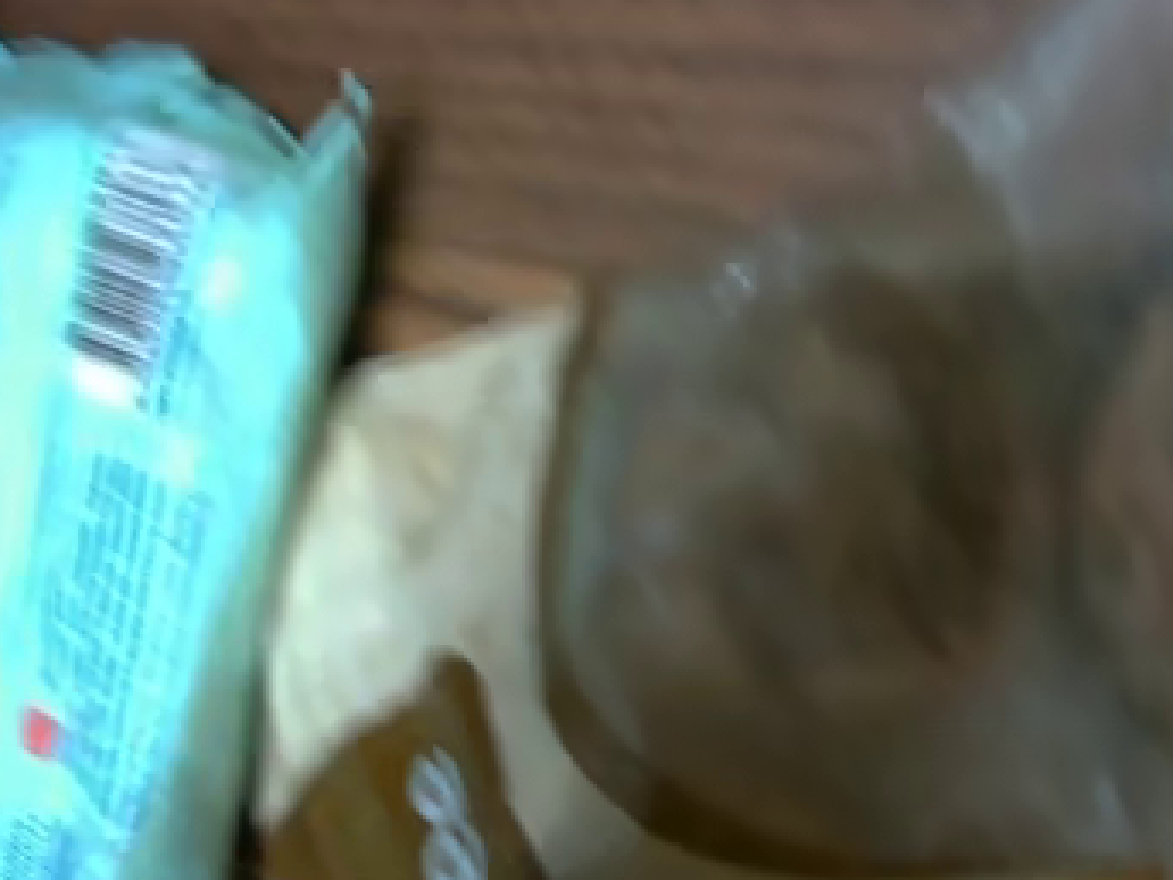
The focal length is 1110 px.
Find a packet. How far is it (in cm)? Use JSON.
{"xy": [73, 243], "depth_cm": 12.2}
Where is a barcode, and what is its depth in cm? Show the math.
Location: (155, 175)
Edge pixels: (90, 391), (169, 141)
Size in the image = √((169 - 90)² + (391 - 141)²) = 262 px
Physical size ≈ 2.9 cm
Depth = focal length × physical size / size in the image = 1110 × 2.9 / 262 = 12.3 cm
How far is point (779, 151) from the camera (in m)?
0.119
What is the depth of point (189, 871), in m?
0.137
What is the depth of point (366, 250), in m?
0.136
